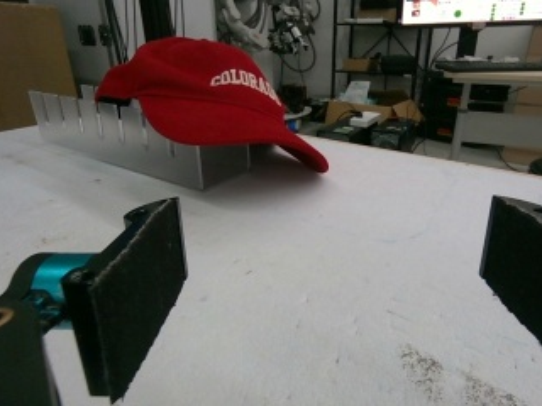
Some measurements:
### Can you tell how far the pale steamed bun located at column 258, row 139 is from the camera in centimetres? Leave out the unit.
Not in view.

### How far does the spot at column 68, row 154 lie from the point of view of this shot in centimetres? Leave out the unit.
45.3

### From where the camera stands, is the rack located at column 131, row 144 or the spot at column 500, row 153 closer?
rack located at column 131, row 144

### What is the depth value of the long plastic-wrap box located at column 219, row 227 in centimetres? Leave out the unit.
Not visible.

